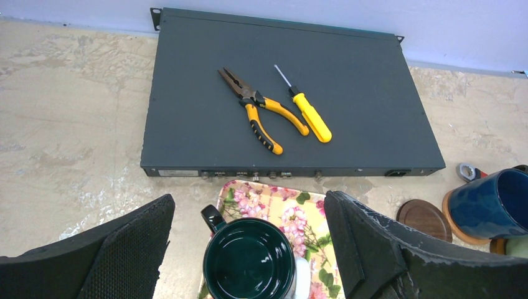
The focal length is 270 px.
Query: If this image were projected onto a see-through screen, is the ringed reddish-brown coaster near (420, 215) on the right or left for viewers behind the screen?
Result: left
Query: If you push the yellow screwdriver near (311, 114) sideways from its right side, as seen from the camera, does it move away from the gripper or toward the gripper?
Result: toward the gripper
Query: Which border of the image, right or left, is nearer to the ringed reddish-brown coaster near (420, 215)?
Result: right
